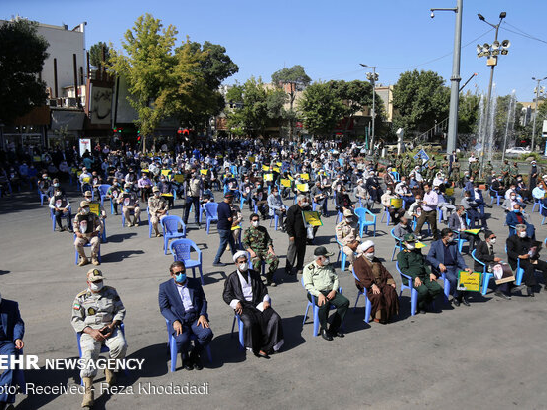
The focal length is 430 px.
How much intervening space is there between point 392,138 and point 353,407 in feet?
184

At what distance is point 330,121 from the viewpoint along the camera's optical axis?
1984 inches

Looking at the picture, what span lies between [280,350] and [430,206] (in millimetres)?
7932

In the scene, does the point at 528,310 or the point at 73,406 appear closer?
the point at 73,406

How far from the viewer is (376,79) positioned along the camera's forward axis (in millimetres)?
35747

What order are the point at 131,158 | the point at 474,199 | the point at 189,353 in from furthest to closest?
the point at 131,158 > the point at 474,199 > the point at 189,353

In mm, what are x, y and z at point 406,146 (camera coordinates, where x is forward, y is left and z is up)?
(42137, -12898, 5683)

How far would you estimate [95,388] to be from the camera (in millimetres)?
4973

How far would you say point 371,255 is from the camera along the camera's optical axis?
7252mm

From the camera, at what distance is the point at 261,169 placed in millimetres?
24023

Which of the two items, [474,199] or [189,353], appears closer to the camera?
[189,353]

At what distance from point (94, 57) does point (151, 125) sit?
3085cm

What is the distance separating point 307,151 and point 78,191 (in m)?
21.8

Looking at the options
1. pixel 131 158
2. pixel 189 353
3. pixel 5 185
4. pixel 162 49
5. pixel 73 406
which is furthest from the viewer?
pixel 162 49

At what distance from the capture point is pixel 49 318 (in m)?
6.78

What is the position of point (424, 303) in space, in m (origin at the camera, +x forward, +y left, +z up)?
(7.36, -2.55, -1.66)

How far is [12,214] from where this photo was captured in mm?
14759

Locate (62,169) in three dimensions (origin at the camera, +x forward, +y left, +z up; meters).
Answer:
(22.37, 11.05, 1.87)

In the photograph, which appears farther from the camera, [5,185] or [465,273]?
[5,185]

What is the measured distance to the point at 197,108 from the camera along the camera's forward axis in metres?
36.7

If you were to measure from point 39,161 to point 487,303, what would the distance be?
22242 millimetres

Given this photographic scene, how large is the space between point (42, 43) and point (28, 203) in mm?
10137

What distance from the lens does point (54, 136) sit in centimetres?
3274
